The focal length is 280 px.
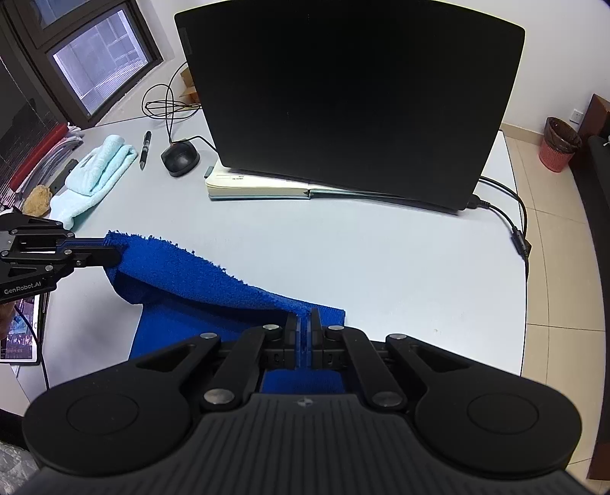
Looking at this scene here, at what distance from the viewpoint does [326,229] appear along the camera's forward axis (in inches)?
12.68

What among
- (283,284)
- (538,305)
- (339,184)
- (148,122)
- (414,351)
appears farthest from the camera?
(538,305)

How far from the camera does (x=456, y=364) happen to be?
69 mm

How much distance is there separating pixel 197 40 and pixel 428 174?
0.876 ft

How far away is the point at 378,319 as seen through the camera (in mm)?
258

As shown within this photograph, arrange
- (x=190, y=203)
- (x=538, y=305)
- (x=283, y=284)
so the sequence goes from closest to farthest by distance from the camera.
(x=283, y=284), (x=190, y=203), (x=538, y=305)

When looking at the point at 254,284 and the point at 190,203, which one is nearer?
the point at 254,284

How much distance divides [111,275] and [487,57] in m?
0.370

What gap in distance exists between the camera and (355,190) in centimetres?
32.7

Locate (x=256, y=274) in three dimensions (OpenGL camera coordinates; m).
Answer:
(-0.050, -0.028, -0.309)

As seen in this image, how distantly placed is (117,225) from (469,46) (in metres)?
0.518

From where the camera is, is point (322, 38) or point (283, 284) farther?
point (283, 284)

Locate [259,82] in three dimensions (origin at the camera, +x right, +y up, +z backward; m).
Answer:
(-0.040, 0.158, -0.235)

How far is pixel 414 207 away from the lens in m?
0.315

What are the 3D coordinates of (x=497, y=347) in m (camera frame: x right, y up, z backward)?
(0.188, -0.095, -0.216)

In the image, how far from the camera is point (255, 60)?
0.215 m

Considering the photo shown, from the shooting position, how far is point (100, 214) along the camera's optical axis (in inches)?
17.15

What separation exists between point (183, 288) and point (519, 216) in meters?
0.372

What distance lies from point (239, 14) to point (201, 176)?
0.276 meters

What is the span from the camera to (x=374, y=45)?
174 mm

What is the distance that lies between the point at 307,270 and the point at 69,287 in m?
0.407

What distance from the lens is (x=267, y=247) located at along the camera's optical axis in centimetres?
32.4

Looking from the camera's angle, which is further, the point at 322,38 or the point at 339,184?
the point at 339,184
